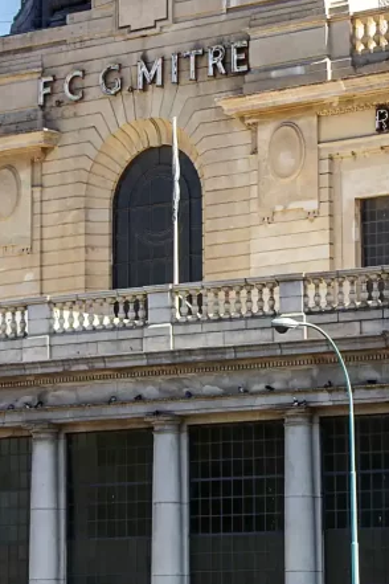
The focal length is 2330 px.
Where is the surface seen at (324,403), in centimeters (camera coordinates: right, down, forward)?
(280, 238, 5025)

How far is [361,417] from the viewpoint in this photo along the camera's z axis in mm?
50171

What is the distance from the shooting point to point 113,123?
61.7 metres

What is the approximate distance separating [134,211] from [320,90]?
7492 mm

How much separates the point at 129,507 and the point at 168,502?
5.44 feet

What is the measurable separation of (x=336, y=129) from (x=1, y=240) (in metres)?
10.9

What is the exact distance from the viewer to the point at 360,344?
162 feet

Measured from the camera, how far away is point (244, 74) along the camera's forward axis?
59.3 metres

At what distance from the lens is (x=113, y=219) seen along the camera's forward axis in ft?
205

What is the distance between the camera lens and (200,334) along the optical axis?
5197 centimetres

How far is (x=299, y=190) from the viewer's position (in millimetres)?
57738

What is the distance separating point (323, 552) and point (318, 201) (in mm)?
10438

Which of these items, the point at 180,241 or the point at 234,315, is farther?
the point at 180,241

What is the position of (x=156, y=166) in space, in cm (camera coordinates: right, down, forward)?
(-100, -334, 6179)

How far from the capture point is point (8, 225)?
63316 mm

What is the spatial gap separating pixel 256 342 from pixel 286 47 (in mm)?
10371

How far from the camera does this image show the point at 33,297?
2208 inches

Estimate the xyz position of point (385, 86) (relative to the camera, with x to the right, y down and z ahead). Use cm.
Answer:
(463, -495, 5612)

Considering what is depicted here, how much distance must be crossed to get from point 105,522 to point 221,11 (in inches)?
564

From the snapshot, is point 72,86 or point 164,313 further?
point 72,86

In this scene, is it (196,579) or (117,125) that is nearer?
(196,579)
